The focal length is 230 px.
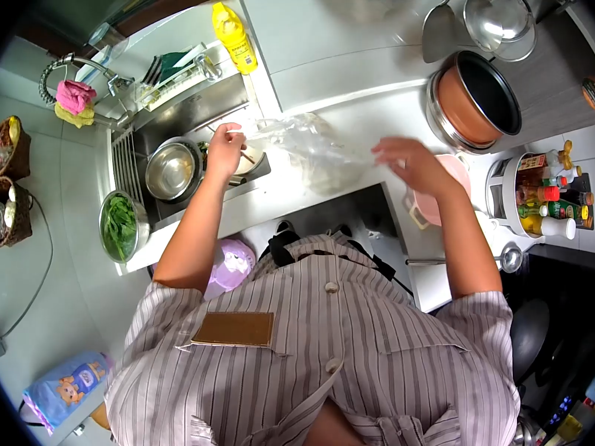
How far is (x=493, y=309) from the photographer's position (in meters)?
0.23

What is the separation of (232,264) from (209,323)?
1.09m

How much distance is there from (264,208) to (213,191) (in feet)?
0.80

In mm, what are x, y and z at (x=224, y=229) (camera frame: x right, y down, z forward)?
(-202, 19, 611)

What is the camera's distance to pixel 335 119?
53.3 cm

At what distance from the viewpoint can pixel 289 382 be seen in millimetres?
147

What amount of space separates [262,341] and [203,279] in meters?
0.21

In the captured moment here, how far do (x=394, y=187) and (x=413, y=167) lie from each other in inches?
10.40

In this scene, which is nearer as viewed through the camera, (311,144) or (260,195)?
(311,144)

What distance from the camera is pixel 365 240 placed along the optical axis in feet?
4.20

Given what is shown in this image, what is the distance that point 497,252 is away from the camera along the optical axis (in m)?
0.52

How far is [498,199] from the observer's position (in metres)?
0.46

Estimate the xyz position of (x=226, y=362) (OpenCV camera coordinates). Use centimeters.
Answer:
(-6.1, 11.7, 16.0)

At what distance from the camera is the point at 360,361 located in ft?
0.54

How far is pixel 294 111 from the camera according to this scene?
20.34 inches

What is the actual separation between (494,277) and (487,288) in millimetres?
21

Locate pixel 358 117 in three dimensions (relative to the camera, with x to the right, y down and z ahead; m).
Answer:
(0.154, -0.273, 0.530)

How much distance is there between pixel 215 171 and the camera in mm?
355

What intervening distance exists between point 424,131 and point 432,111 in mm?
96
